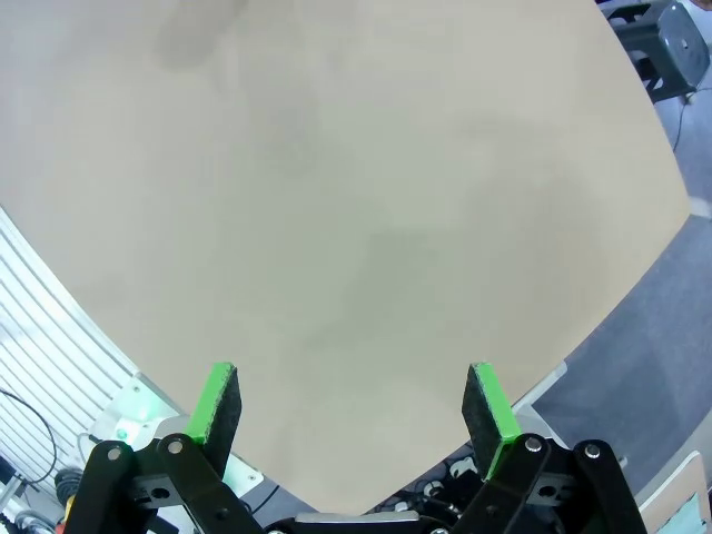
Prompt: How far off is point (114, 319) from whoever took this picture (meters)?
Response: 0.322

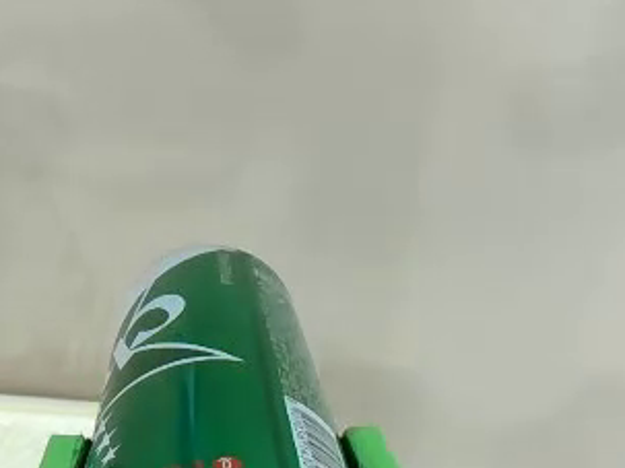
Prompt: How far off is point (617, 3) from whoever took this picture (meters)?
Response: 0.440

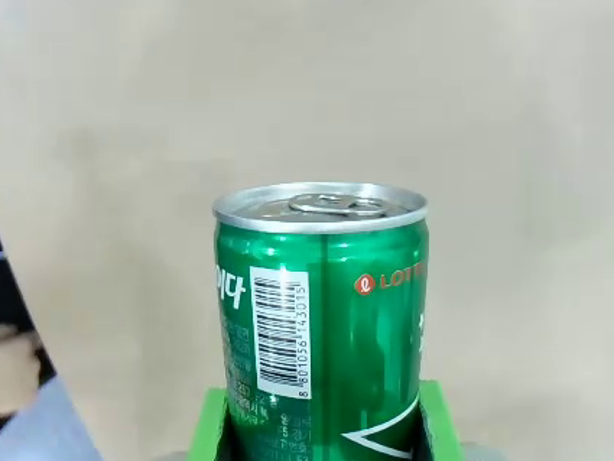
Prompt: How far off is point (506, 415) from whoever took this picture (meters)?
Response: 0.365

